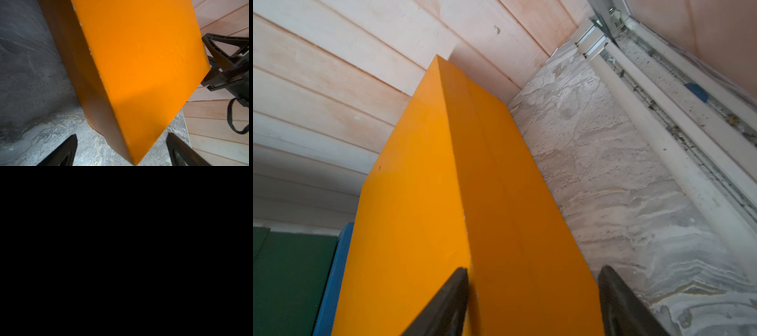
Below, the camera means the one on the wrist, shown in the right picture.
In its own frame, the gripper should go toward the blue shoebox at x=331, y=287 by 29.6 cm to the left and 20.3 cm down.
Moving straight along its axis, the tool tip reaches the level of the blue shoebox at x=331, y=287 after 13.1 cm.
